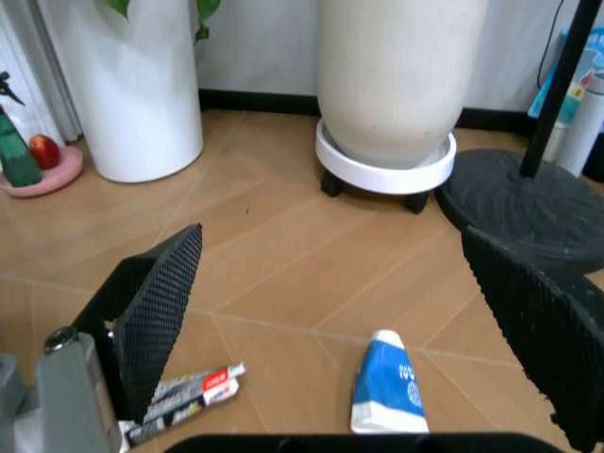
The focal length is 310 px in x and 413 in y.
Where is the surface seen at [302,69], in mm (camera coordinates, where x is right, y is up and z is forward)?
(14, 474, 1189)

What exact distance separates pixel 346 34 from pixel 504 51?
29.21 inches

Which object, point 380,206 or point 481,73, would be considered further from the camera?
point 481,73

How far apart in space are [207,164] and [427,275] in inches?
27.84

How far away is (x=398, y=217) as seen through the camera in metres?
0.794

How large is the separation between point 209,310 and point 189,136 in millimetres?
518

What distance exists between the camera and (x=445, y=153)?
78.3 centimetres

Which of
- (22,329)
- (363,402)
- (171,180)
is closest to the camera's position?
(363,402)

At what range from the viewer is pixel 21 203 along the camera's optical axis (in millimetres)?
841

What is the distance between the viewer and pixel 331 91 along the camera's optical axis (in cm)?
74.7

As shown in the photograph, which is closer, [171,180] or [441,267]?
[441,267]

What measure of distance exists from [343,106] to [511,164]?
1.703 ft

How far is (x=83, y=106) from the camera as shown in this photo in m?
0.826

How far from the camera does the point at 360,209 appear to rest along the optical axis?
821 millimetres

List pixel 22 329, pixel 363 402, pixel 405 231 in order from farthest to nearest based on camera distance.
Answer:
pixel 405 231
pixel 22 329
pixel 363 402

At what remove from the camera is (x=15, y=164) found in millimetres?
846

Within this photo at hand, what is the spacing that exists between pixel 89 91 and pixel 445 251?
3.133ft

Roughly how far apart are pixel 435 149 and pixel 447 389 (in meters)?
0.444

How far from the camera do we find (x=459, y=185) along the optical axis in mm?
800

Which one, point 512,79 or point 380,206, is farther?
point 512,79

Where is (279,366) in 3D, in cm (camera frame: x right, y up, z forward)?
(-3.3, -17.6, 52.0)

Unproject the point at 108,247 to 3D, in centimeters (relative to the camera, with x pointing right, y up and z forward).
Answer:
(-45.8, -3.2, 72.2)

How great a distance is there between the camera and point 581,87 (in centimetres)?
87.4
